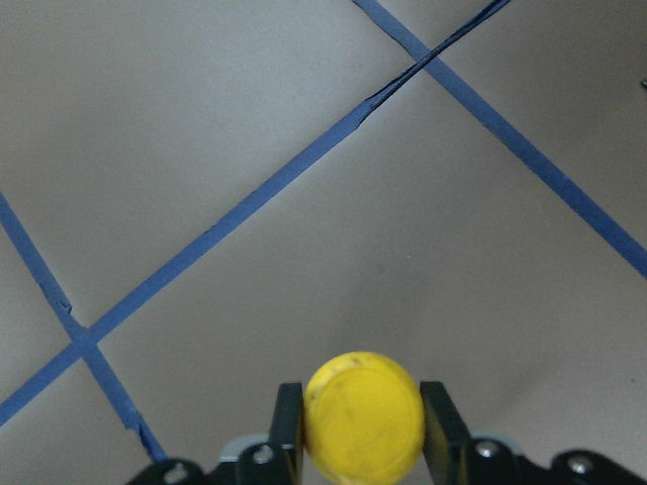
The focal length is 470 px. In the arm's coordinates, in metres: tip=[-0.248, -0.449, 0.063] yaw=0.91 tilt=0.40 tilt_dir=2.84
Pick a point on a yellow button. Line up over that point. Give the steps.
Yellow button: pixel (362, 403)
Spot straight below the gripper: (360, 411)
Gap right in the picture ≈ 0.003 m
Gap up in the picture ≈ 0.003 m
Picture right, in the arm's axes = (cos(yaw), sin(yaw)) = (cos(0.91), sin(0.91)) = (0.614, 0.790)
Picture up, in the arm's axes = (-sin(yaw), cos(yaw)) = (-0.790, 0.614)
Move = gap right · picture right + gap up · picture up = 0.003 · (0.614, 0.790) + 0.003 · (-0.790, 0.614) = (-0.001, 0.004) m
Goal = tip + move = (-0.248, -0.449) + (-0.001, 0.004) = (-0.249, -0.445) m
Length of the move = √((-0.001)² + 0.004²) = 0.004 m
Already lined up (within 0.02 m)? 0.004 < 0.02, so yes
